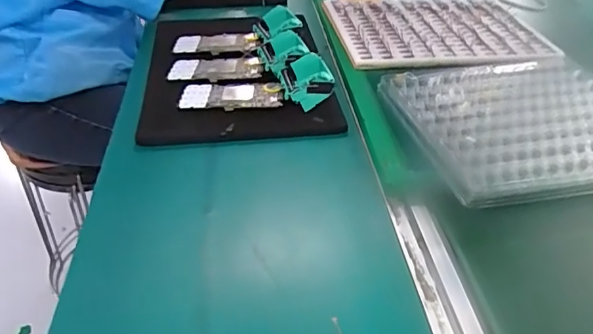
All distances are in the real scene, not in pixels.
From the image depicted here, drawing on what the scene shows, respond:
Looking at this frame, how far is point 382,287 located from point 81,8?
0.704m

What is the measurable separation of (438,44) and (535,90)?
7.06 inches

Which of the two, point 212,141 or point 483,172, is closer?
point 483,172

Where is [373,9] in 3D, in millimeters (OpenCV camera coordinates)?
(139, -285, 890)

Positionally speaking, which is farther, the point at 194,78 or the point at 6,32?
the point at 6,32

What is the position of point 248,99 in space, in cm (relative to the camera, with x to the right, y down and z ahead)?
(-6.3, -8.9, 64.3)

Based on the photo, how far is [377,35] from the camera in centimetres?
78.8

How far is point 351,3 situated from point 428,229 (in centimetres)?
57.1

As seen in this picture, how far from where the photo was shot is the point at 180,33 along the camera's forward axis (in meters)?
0.826

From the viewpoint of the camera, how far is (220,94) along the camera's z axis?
25.68 inches

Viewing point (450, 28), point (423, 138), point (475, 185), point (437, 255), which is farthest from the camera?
point (450, 28)

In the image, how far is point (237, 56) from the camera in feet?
2.463

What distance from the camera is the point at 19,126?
870mm

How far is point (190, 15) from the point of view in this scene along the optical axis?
97.4cm

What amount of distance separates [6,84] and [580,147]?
85.1 centimetres

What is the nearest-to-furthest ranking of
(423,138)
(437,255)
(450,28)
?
1. (437,255)
2. (423,138)
3. (450,28)

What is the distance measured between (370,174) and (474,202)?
0.145 m

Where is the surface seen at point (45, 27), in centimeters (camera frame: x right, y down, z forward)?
(-45.2, -25.0, 86.2)

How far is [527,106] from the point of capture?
2.031ft

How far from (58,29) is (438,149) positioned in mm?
716

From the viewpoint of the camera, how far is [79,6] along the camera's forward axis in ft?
2.828

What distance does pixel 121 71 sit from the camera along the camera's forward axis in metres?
0.999

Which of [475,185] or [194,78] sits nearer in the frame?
[475,185]
